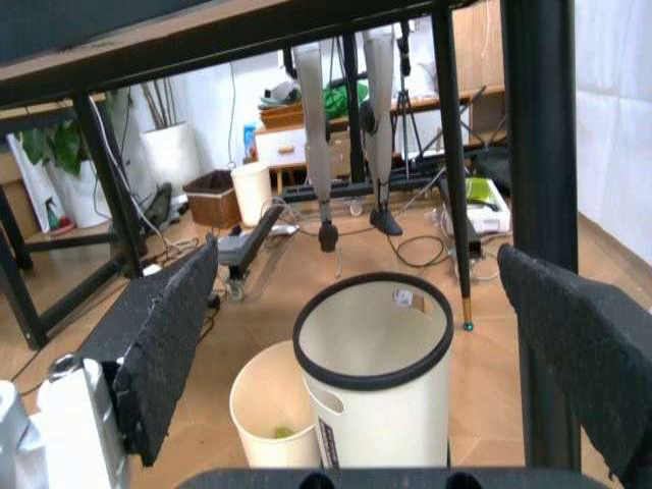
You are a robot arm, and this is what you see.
What depth does the camera see the spot at (473, 171) at?
Answer:
2.00 metres
At which pixel can you see a table leg, and how far away, in m?
Answer:
(539, 205), 0.27 metres
The spot at (404, 181) is how far from the camera?
Answer:
1.95 metres
